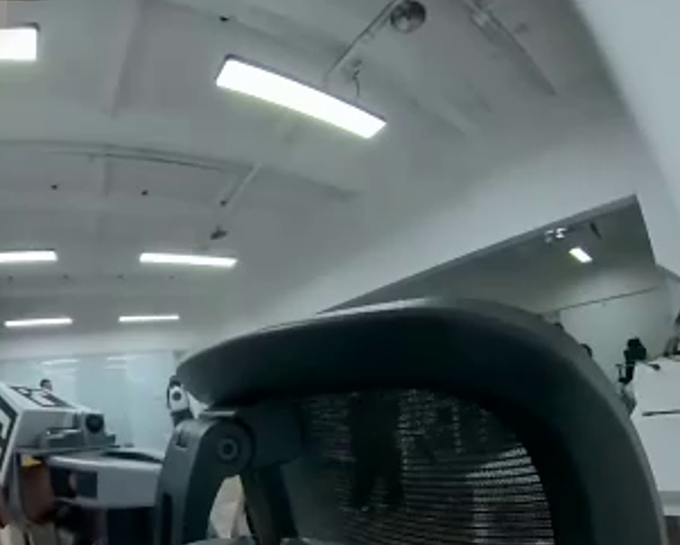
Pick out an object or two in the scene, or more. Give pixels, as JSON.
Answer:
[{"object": "backrest", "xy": [489, 457]}]

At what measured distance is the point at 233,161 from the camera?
3352mm

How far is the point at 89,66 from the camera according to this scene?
195.0 centimetres

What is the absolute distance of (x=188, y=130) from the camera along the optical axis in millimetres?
2824

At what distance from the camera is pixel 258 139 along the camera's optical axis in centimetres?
317.5

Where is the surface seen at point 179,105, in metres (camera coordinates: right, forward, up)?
(-1.213, 2.553, 1.413)

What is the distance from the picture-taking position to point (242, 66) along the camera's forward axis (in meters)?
1.757

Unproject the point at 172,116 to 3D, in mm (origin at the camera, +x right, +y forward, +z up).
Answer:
(-1315, 2635, 1369)

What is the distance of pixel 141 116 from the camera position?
251.6 centimetres

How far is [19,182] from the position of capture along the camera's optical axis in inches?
102.73

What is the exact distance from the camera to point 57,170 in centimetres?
272.8
